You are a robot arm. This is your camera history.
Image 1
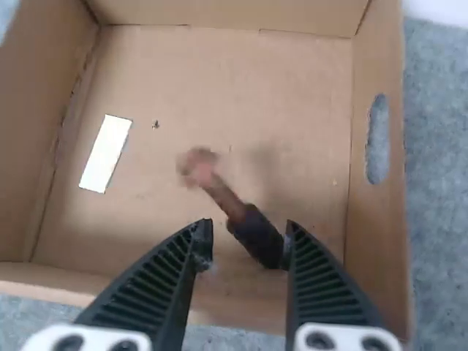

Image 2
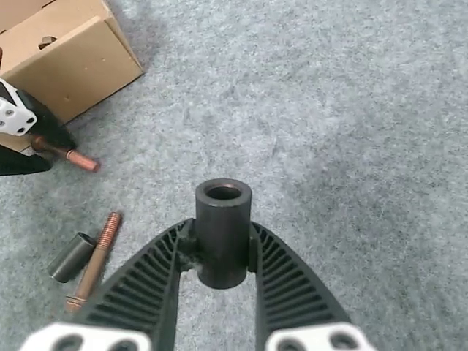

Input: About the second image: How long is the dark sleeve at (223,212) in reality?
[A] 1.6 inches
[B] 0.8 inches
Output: A
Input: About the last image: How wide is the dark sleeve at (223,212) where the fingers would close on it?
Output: 0.7 inches
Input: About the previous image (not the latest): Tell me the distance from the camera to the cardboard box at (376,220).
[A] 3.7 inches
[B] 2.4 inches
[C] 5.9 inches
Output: C
